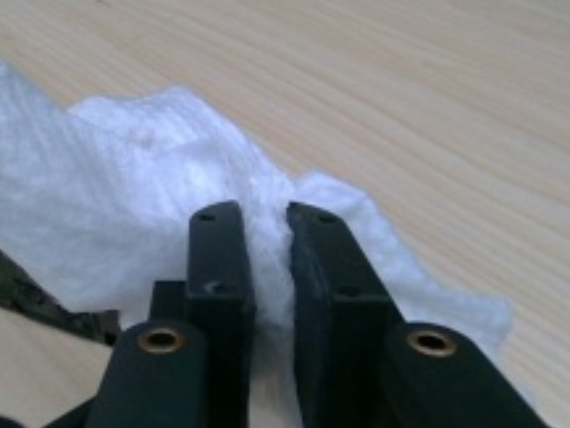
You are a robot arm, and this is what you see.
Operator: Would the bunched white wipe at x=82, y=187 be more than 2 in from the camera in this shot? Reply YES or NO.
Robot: YES
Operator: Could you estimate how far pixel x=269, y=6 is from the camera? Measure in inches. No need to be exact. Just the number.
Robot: 13
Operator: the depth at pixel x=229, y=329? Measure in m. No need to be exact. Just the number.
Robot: 0.07
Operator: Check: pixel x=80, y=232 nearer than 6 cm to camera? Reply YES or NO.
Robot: NO
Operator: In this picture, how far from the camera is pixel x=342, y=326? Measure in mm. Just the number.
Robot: 76
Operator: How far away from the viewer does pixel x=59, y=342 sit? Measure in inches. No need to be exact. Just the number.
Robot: 7
